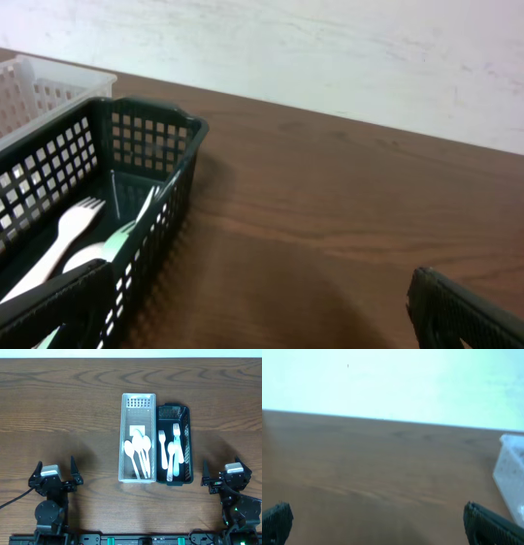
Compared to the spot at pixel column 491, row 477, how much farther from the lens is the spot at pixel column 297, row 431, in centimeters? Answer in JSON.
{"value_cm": 12.0}
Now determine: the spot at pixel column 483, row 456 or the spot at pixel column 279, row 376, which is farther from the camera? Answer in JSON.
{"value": "spot at pixel column 279, row 376"}
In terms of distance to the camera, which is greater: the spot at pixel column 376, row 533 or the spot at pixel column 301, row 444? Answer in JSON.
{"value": "spot at pixel column 301, row 444"}
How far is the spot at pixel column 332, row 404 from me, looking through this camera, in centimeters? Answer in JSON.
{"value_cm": 61.3}
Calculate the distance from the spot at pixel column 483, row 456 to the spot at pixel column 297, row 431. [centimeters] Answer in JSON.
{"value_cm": 50.9}
